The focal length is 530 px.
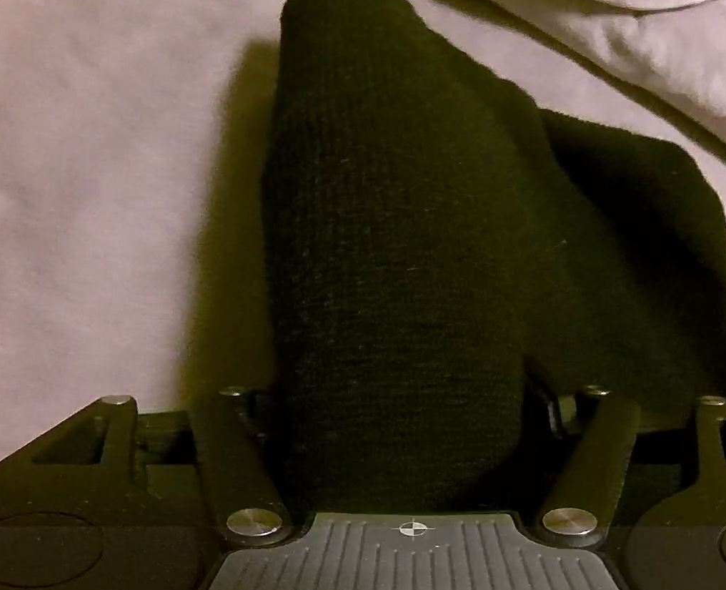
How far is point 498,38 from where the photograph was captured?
0.348m

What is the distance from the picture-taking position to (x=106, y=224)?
0.617 feet

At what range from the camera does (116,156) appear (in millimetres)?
199

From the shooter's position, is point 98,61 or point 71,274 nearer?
point 71,274

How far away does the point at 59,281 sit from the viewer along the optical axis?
0.173 meters

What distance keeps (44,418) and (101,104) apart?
13.3 cm

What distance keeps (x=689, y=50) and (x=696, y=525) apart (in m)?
0.461

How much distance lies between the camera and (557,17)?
0.347 m

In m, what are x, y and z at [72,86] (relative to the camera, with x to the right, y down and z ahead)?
(-0.133, -0.088, 0.198)

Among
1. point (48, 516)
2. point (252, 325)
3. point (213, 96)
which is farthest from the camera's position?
point (213, 96)

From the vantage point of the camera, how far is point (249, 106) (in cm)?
23.7

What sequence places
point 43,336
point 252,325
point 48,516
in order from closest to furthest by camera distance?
point 48,516 < point 43,336 < point 252,325

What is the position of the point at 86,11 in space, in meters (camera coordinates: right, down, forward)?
(-0.144, -0.136, 0.212)

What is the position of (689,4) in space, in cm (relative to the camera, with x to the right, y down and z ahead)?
(29.7, -26.2, 36.4)

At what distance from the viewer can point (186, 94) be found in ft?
0.733

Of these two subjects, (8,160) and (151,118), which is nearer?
(8,160)

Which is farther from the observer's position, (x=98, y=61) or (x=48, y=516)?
(x=98, y=61)

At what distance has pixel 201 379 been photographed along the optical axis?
18.6 centimetres

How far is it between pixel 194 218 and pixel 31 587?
0.175 metres

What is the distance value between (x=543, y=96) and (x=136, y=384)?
0.321 meters

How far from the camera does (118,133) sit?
202 mm

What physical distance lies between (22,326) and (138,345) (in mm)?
45
